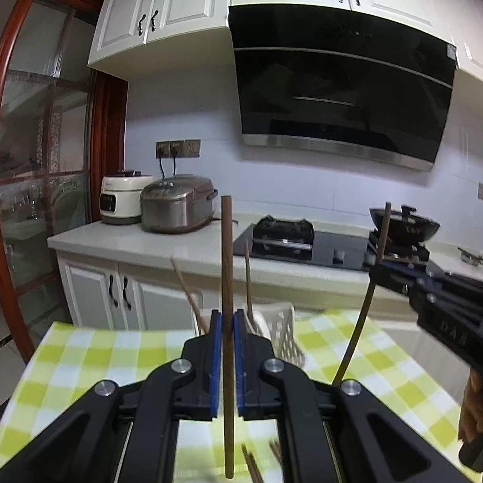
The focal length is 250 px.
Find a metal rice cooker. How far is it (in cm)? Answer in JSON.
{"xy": [178, 203], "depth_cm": 89.6}
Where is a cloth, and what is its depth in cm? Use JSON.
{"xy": [71, 358], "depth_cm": 39.7}
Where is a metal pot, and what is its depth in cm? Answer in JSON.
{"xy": [409, 229], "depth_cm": 66.5}
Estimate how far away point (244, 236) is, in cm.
91.8
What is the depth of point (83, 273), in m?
0.88
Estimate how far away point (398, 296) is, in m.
0.56
